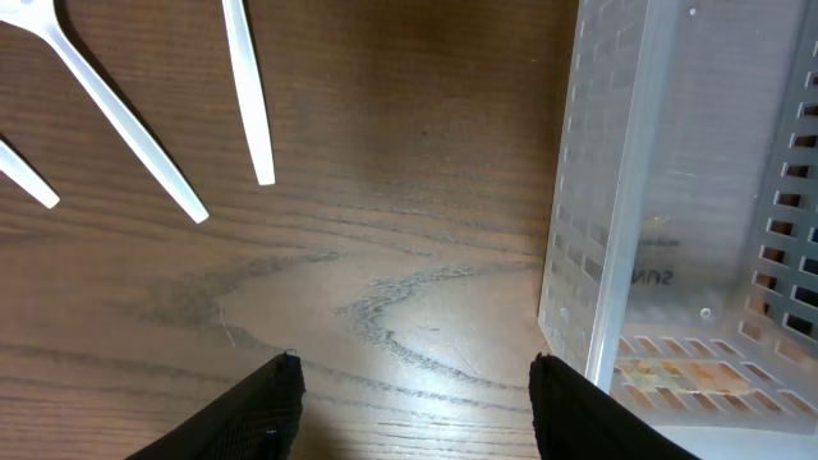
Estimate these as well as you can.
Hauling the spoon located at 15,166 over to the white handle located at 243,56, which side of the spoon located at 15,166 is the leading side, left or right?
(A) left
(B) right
(B) right
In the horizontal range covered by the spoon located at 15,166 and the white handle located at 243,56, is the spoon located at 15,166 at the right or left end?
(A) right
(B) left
(B) left
